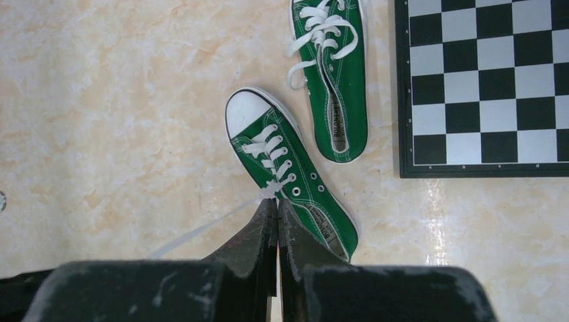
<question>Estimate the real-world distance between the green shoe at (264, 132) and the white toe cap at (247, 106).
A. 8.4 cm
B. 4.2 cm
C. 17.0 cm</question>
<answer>B</answer>
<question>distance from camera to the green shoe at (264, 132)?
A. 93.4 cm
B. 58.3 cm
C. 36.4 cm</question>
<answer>C</answer>
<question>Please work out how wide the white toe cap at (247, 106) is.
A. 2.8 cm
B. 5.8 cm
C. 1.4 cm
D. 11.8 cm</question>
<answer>B</answer>
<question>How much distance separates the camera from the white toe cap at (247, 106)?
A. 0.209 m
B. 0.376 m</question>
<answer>B</answer>
